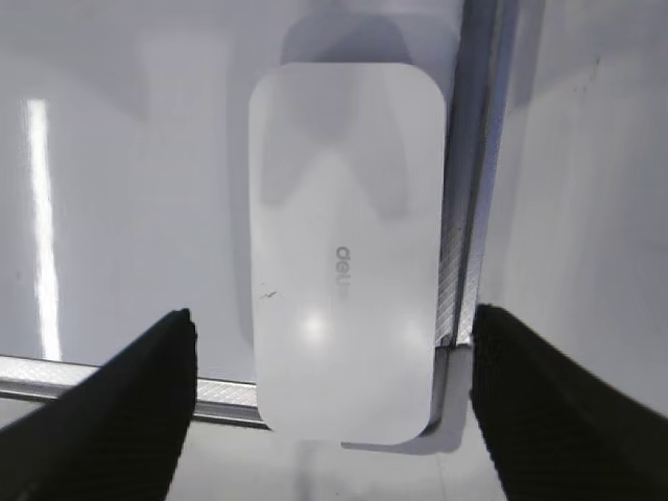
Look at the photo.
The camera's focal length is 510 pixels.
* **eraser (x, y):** (344, 251)
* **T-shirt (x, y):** Not in the image
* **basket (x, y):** No basket in this image
